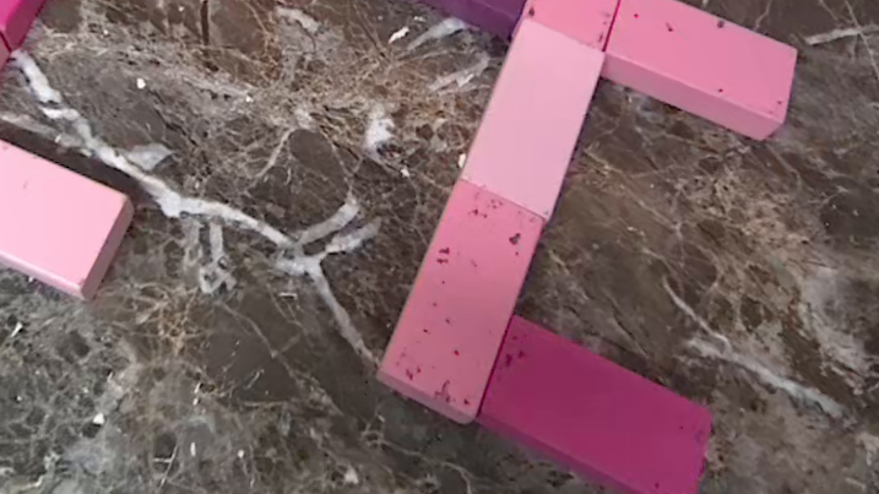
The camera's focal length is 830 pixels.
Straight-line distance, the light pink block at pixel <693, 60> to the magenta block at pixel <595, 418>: 116 mm.
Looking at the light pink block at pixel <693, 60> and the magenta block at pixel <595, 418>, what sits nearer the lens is the magenta block.
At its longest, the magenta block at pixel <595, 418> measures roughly 61 mm.
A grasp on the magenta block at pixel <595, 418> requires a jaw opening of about 30 mm.
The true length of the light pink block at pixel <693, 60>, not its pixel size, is 60 mm.
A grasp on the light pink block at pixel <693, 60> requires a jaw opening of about 31 mm.
